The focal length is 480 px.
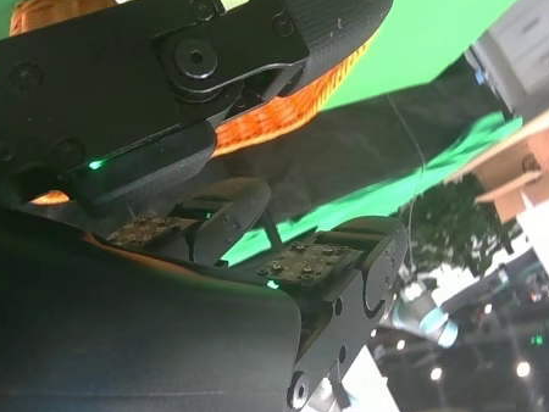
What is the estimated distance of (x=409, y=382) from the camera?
5116 mm

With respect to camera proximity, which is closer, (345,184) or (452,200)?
(345,184)

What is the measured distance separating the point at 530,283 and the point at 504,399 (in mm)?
1210

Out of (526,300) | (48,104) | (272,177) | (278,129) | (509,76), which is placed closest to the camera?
(48,104)

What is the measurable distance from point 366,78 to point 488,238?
152.47 inches

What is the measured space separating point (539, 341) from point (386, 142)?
4.778 metres

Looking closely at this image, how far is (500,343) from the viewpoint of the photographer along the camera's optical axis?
4974 millimetres

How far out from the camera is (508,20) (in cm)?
194.9

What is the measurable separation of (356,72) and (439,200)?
367.8 centimetres

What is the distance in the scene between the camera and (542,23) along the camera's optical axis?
1.843 metres

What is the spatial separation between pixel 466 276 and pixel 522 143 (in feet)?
8.638

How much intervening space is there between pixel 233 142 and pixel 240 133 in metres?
0.012

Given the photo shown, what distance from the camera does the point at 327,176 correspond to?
1033mm

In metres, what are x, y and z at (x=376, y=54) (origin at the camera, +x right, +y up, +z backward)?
(0.138, 0.206, -0.629)

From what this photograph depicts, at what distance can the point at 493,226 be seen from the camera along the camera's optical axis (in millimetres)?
4067

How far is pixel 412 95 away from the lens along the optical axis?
3.829 feet

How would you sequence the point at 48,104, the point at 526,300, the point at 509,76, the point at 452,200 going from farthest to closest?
the point at 526,300 > the point at 452,200 > the point at 509,76 > the point at 48,104

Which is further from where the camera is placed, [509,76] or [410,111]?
[509,76]

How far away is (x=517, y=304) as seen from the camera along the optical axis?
485.2 centimetres

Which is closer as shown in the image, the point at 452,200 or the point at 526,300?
the point at 452,200

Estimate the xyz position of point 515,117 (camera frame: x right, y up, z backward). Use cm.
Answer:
(65.1, 23.9, -122.9)

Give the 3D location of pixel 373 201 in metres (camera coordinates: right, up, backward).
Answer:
(0.268, 0.012, -1.260)

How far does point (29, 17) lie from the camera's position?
30.2cm
